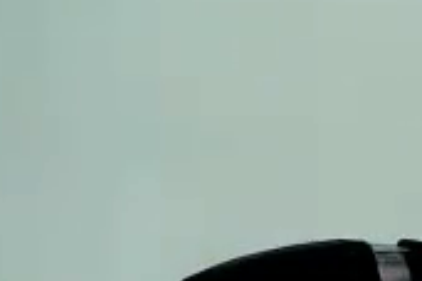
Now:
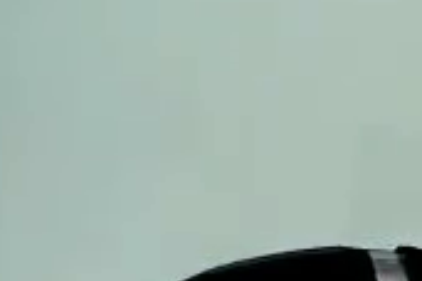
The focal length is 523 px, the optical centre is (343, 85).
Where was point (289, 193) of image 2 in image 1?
[294, 194]
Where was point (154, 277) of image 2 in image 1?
[160, 278]
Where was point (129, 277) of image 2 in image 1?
[136, 280]
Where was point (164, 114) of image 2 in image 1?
[168, 122]
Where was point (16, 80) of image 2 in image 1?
[24, 94]
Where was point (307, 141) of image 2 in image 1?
[310, 143]
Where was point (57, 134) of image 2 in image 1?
[65, 145]
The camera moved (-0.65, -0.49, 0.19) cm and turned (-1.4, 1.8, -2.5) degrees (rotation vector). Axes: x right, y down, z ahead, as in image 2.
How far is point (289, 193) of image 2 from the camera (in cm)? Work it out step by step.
In image 1: (294, 194)
Lens distortion: small
Corrected for the turn = (294, 194) rotated by (1.4, -1.8, 2.5) degrees = (273, 179)
Shift in x = 273 - 289 = -16 px
Pixels from centre = 273 - 343 = -70 px
Depth = (focal length × move right - pixels from centre × move ahead) / shift = (523 × (-0.65) - (-70) × 0.19) / (-16) = (-339.95 - (-13.3)) / (-16) = -326.65 / (-16) = 20.4 cm
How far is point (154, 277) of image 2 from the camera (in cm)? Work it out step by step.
In image 1: (160, 278)
Lens distortion: too large to triangulate
Depth by eye ≈ 16.1 cm
